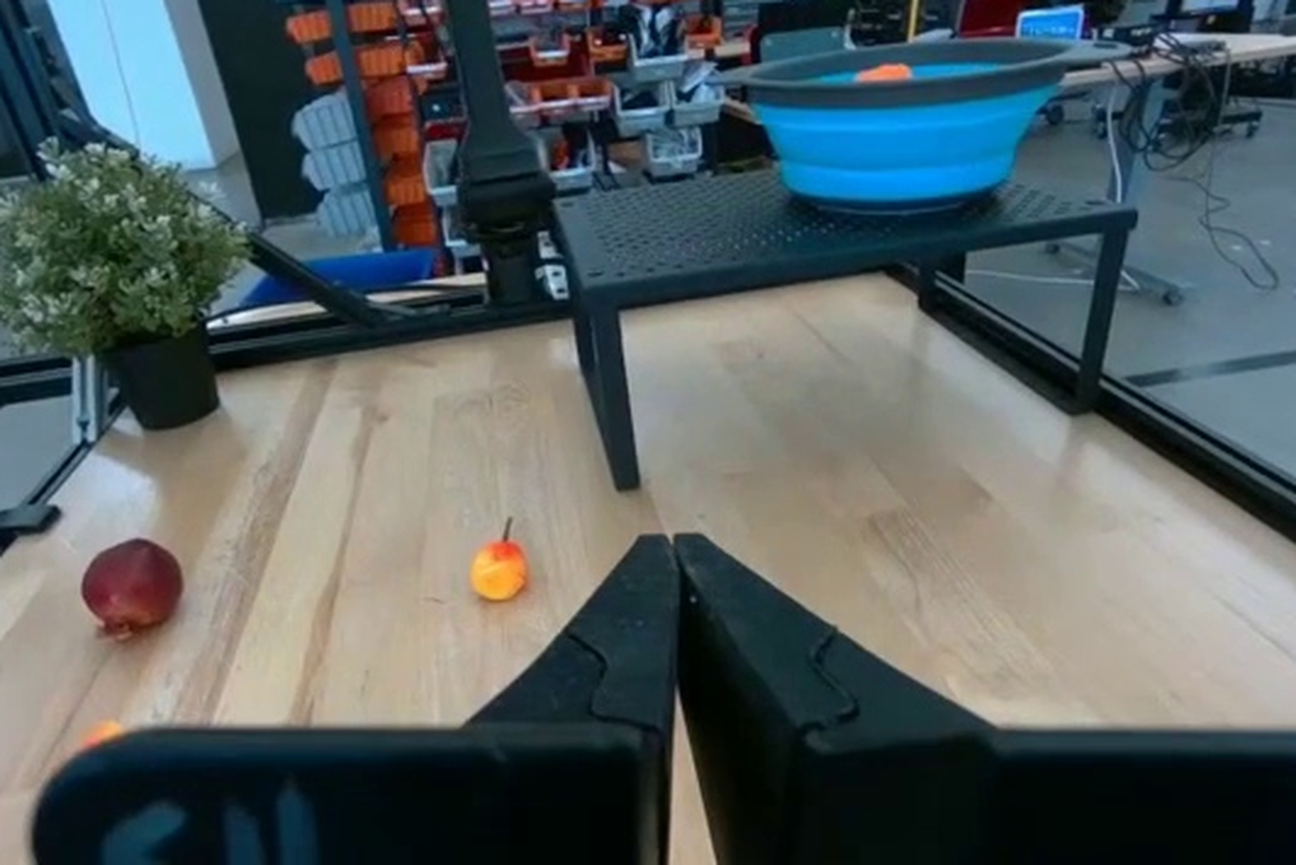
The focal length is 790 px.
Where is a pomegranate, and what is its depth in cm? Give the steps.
Position in the image: (130, 593)
Edge pixels: (117, 544), (147, 627)
Apparent size = √((147 - 117)² + (627 - 544)²) = 88 px
Physical size ≈ 4.7 cm
Depth = focal length × physical size / apparent size = 790 × 4.7 / 88 = 42.2 cm
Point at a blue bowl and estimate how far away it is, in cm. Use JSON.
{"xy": [897, 144], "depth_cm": 44.1}
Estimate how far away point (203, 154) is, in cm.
488.0
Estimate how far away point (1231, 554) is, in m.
0.386
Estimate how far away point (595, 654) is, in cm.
6.9
